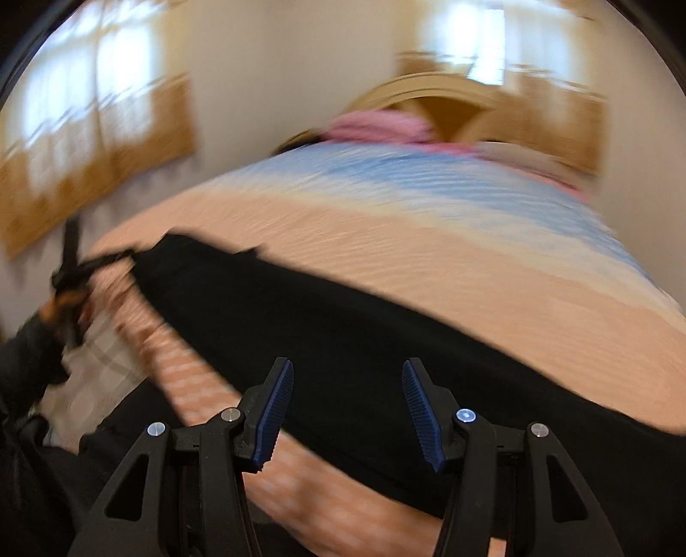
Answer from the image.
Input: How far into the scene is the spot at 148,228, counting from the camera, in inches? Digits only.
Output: 22.0
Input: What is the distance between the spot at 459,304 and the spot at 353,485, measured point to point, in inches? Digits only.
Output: 8.2
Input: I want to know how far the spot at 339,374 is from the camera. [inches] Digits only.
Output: 8.1
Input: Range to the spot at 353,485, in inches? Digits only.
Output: 5.9
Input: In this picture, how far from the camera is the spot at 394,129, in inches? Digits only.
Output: 51.3
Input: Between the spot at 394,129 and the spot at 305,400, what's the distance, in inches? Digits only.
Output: 61.4
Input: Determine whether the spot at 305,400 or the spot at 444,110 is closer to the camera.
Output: spot at 305,400
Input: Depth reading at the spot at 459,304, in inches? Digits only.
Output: 10.6
